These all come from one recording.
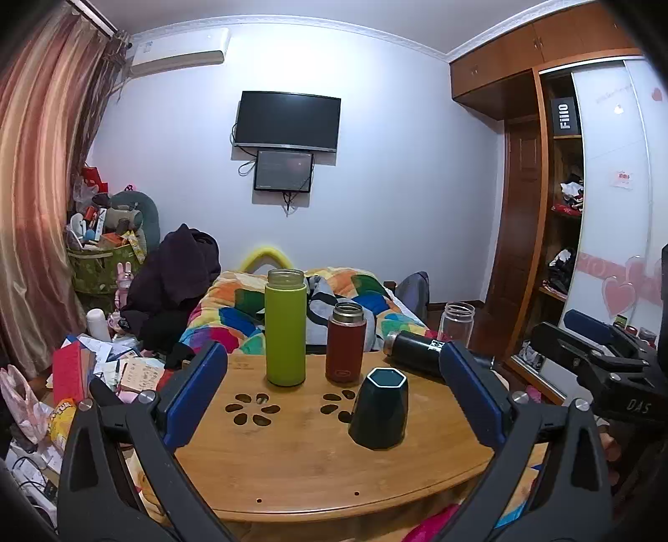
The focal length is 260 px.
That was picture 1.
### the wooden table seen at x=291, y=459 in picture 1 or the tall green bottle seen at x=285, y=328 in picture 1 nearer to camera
wooden table

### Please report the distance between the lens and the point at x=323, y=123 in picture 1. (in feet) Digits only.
5.4

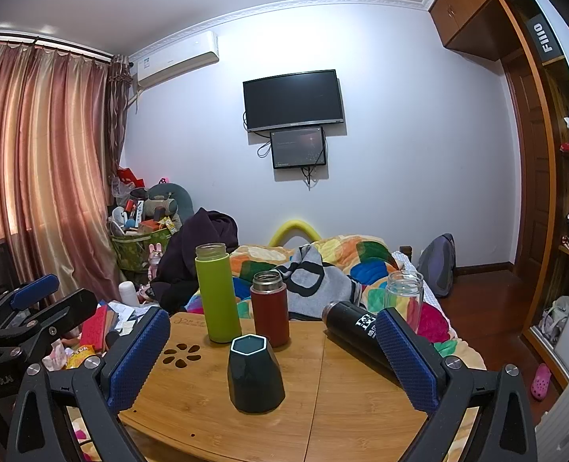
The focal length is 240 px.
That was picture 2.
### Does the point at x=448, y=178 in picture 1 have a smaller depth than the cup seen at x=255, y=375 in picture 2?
no

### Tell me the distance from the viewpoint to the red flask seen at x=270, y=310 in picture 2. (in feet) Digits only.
1.2

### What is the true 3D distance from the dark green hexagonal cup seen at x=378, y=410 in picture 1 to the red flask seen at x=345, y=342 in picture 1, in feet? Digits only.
0.5

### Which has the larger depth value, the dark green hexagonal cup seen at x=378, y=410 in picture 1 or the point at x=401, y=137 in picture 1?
point at x=401, y=137 in picture 1

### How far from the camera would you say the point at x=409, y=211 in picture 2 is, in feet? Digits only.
5.8

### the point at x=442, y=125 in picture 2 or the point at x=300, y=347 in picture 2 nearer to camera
point at x=300, y=347 in picture 2

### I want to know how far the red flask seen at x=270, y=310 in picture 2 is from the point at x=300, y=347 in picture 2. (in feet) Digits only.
0.3

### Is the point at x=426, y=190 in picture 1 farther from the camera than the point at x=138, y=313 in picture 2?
yes

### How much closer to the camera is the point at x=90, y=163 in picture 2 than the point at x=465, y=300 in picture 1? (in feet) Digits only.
2.8

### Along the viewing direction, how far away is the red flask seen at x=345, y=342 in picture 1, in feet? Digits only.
1.2

